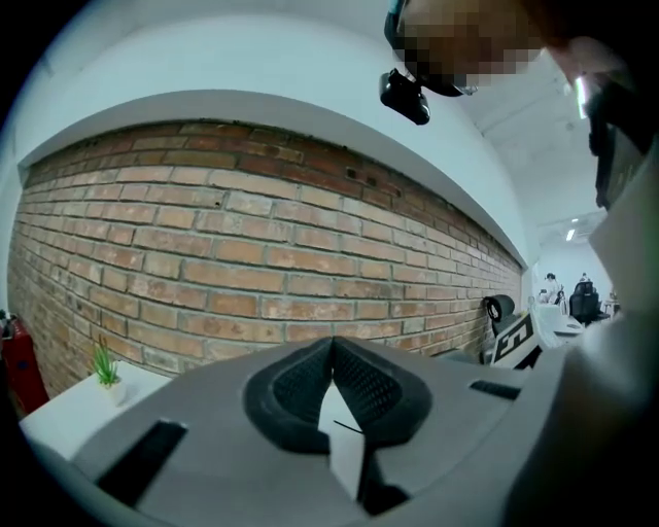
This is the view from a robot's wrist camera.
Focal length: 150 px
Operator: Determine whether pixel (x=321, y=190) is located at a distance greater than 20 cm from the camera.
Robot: yes
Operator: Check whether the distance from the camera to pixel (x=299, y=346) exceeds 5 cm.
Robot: yes
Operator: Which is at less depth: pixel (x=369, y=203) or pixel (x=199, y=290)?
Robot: pixel (x=199, y=290)
